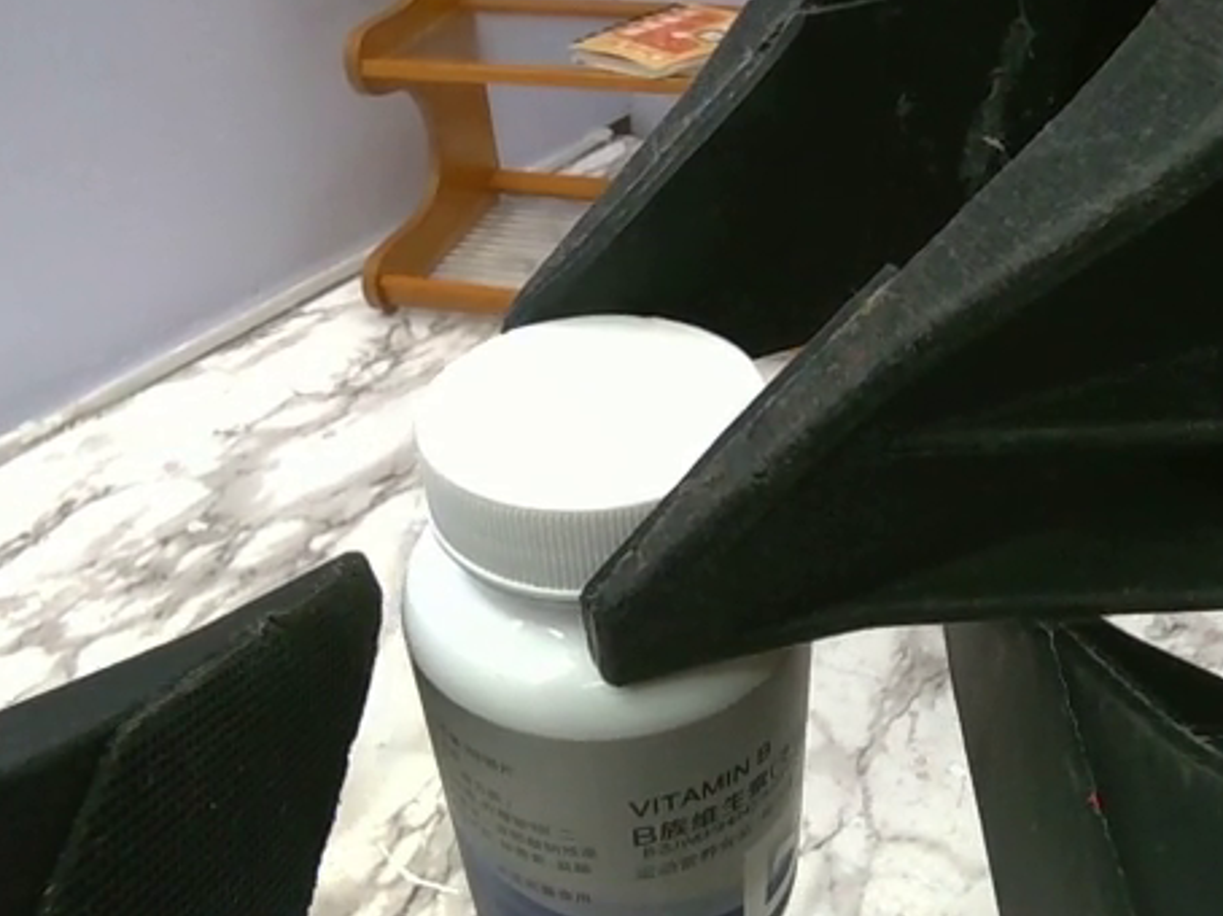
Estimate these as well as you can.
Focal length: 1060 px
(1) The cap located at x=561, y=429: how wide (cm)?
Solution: 3.7 centimetres.
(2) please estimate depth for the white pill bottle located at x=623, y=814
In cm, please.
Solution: 11.9 centimetres.
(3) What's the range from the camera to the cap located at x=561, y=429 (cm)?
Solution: 11.0 centimetres.
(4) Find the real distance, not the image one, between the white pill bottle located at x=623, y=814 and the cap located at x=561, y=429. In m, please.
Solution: 0.045 metres.
